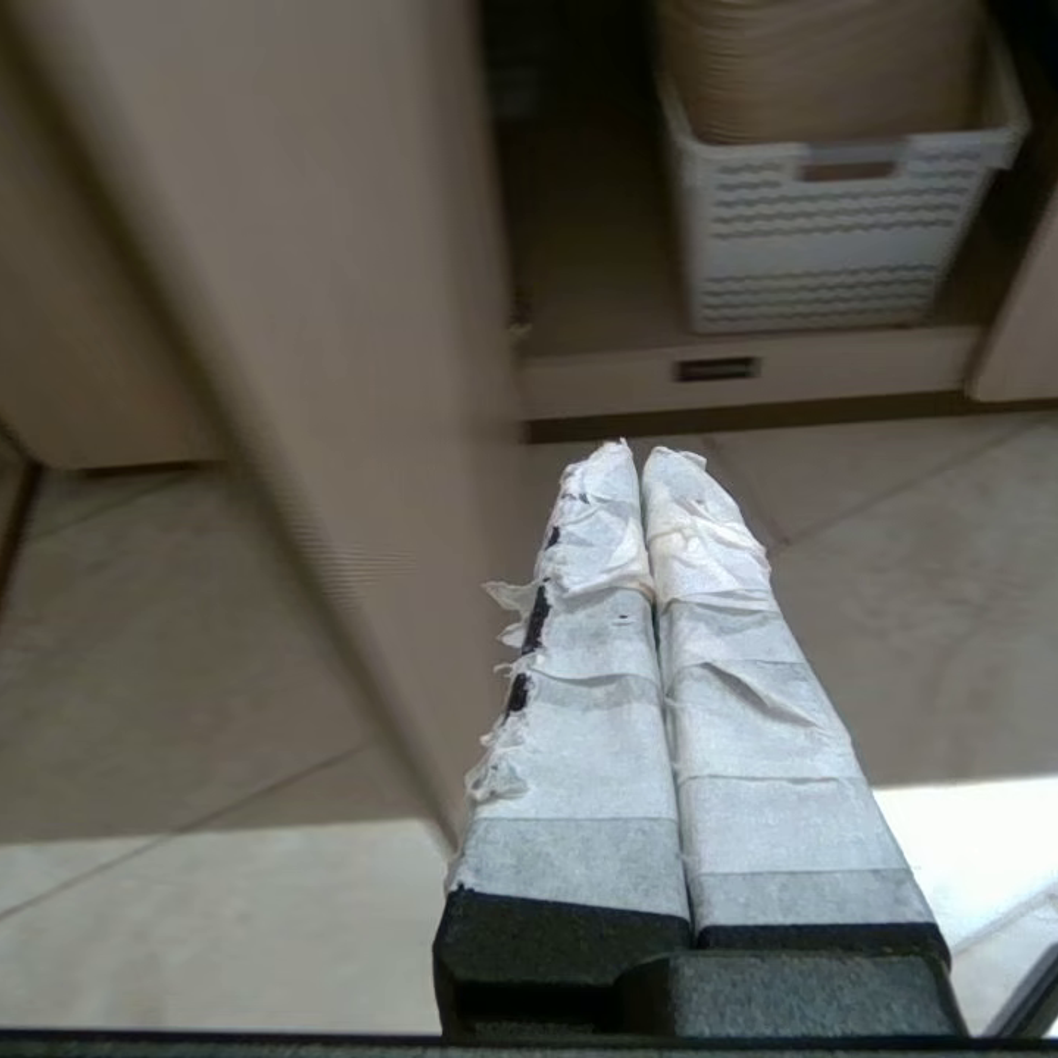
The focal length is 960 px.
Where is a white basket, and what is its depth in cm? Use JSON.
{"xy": [814, 252], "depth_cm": 80.3}
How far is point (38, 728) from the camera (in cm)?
79.1
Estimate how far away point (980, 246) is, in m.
0.868
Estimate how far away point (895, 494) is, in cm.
87.5
